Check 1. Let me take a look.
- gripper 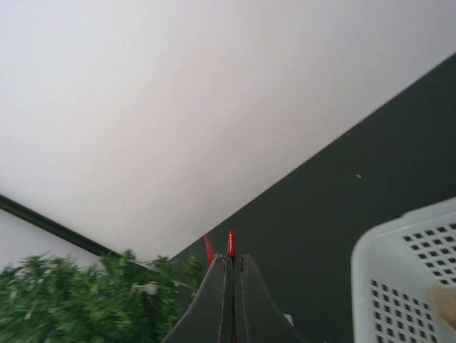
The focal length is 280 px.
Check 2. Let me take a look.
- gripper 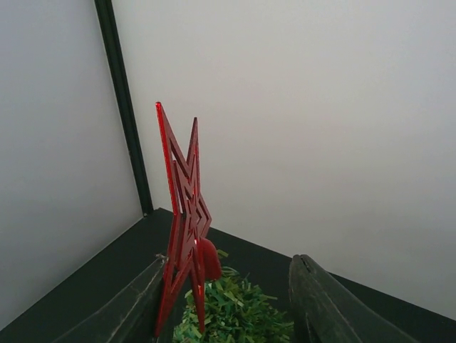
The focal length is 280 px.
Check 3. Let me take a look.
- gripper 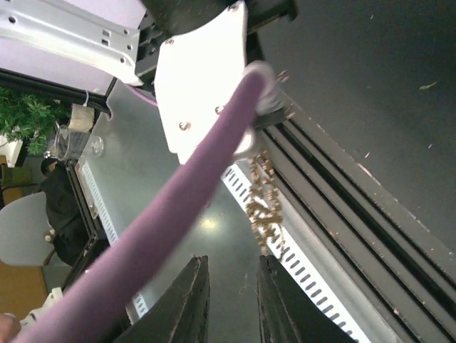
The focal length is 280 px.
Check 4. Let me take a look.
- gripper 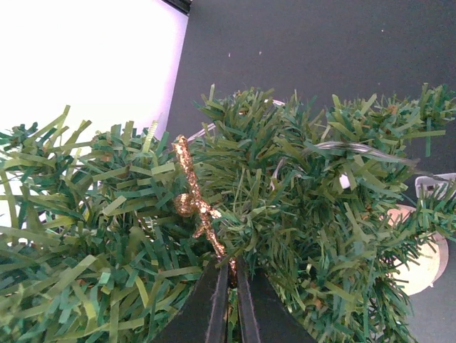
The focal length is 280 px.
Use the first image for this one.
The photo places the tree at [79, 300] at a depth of 27.8 cm.
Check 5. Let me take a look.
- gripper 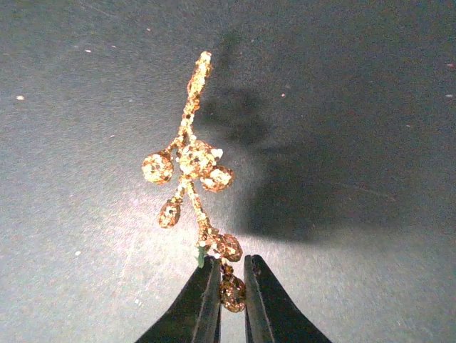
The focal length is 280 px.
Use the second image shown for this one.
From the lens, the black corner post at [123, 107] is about 79.0 cm away.
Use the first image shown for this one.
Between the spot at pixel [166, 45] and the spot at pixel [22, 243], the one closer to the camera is the spot at pixel [166, 45].
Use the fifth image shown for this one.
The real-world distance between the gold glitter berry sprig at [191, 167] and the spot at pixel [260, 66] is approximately 4.0 cm.
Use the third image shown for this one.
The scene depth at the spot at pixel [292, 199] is 39.0 cm.
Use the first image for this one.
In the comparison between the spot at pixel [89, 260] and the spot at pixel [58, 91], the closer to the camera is the spot at pixel [58, 91].
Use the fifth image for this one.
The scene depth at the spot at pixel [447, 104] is 8.4 cm.
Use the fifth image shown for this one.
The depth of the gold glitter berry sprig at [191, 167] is 8.4 cm.
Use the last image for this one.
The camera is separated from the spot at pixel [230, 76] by 9.3 cm.
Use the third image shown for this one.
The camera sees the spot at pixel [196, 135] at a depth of 13.6 cm.
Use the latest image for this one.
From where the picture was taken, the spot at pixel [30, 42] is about 10.3 cm away.
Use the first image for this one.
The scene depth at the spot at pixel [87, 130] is 68.0 cm.
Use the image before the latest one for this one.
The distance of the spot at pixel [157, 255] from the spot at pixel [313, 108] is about 38.6 cm.
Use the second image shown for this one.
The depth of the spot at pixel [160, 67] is 68.7 cm.
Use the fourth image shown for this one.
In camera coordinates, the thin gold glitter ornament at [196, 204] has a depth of 9.8 cm.
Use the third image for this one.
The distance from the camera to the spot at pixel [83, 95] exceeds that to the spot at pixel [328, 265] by 34.6 cm.
